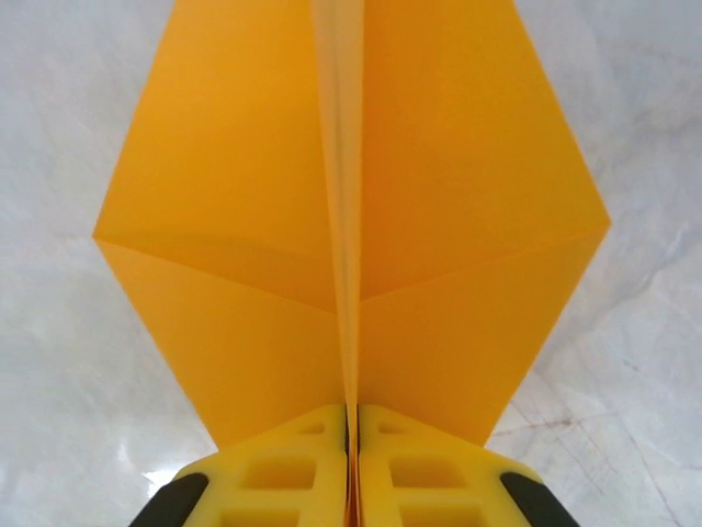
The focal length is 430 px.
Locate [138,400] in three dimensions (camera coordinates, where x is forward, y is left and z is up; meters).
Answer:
(0.117, 0.057, -0.037)

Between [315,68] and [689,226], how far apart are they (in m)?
0.107

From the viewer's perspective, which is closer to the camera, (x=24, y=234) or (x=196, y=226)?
(x=196, y=226)

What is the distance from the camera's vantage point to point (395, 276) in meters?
0.089

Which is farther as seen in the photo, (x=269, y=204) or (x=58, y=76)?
(x=58, y=76)

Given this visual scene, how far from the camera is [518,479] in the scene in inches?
2.39

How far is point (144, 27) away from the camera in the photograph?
111 millimetres

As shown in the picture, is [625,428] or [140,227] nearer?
[140,227]

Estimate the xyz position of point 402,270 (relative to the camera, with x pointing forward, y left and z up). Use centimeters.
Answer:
(8.9, -1.2, -0.1)

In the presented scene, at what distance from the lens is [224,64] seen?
88 mm

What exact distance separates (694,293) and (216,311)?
125 millimetres

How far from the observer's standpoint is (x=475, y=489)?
0.059 meters

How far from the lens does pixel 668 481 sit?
12.0 cm

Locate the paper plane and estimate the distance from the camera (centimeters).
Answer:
[351,220], 9.1 centimeters

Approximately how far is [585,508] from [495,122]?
109 mm

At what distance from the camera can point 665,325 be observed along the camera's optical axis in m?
0.117

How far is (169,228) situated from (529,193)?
76mm

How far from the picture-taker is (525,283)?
92 mm
